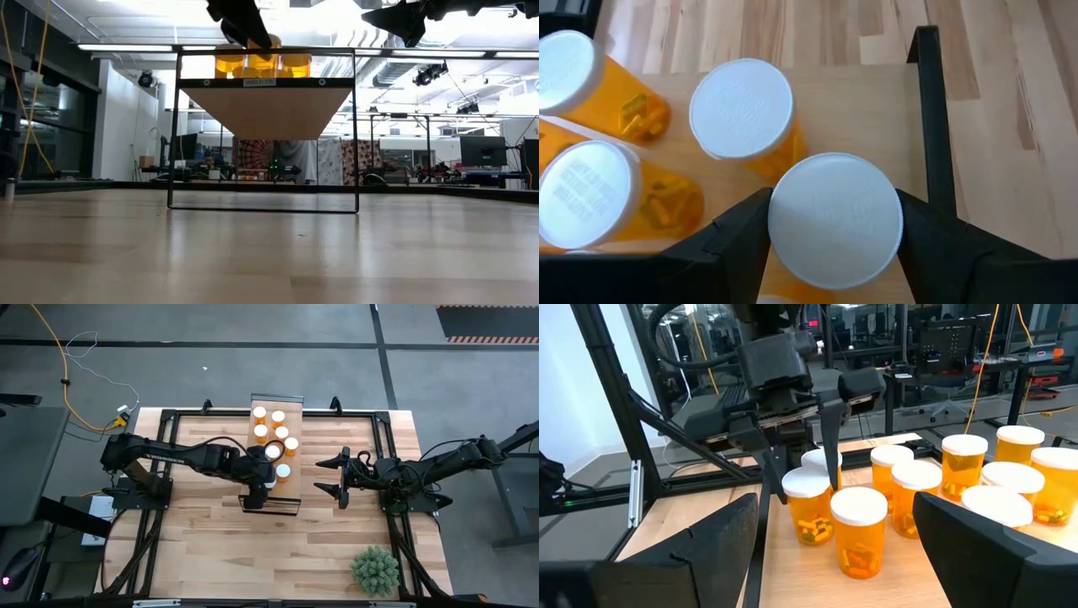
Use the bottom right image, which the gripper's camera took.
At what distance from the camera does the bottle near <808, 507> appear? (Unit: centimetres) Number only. 25.6
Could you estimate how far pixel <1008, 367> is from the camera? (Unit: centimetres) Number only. 248.2
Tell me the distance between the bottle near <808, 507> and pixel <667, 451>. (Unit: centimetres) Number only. 274.0
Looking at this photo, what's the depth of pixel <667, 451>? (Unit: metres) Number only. 2.610
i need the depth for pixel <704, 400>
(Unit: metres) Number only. 1.500
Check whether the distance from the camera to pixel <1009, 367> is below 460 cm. Yes
